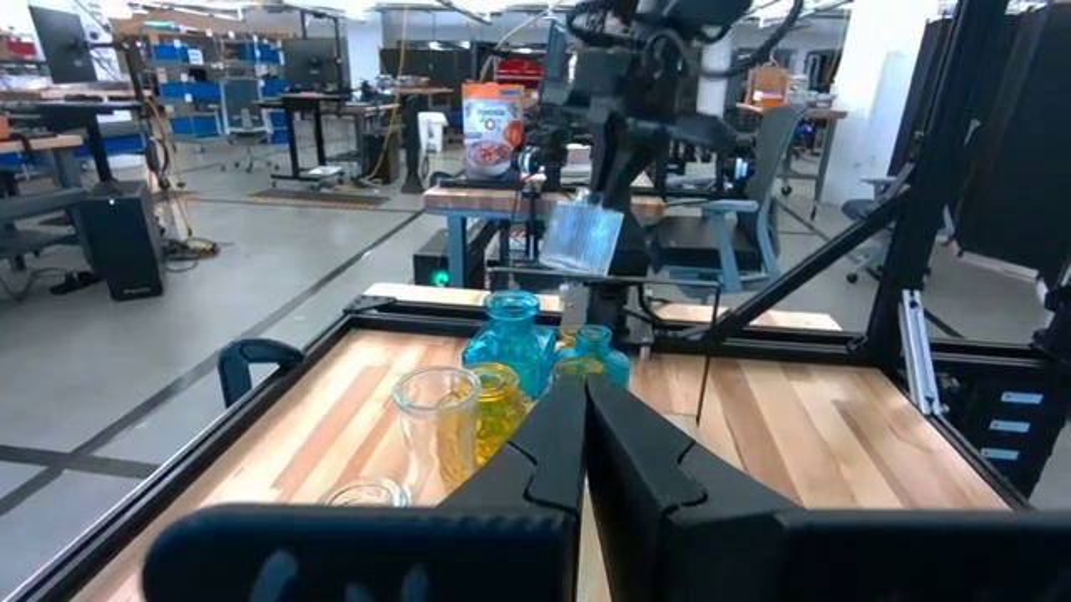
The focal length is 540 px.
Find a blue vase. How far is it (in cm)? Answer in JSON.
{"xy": [514, 343], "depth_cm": 43.2}
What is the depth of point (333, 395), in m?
0.622
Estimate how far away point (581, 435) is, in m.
0.077
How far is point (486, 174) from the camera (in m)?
1.896
